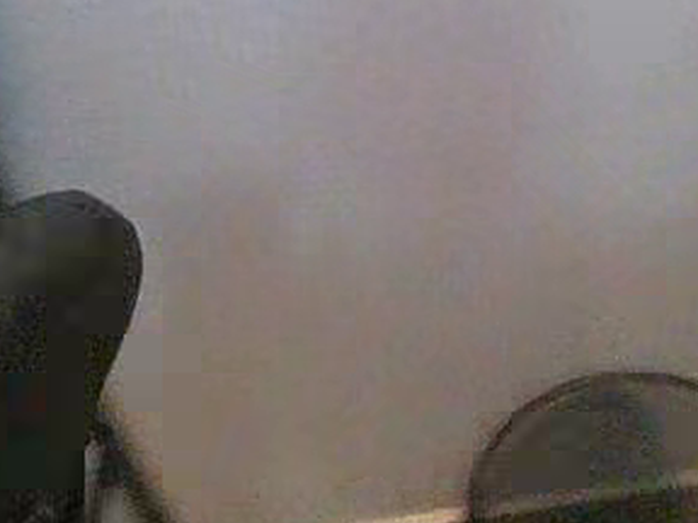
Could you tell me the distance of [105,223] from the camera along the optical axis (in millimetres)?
95

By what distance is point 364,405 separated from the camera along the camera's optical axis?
82.0 cm

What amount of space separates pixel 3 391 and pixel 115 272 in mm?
25

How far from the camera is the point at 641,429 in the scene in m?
0.838

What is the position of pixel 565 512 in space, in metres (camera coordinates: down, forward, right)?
(0.222, 0.894, 0.194)

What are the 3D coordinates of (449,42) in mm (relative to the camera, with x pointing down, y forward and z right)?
(-132, 588, 62)

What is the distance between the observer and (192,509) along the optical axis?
89.5cm

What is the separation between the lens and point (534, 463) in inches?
33.56

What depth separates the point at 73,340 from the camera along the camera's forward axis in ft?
0.272

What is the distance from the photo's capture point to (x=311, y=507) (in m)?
0.902

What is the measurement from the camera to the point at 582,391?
2.647 ft

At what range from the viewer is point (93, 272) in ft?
0.291

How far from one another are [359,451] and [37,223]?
2.575ft

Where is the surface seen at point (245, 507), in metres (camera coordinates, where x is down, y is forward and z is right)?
(0.217, 0.898, -0.090)
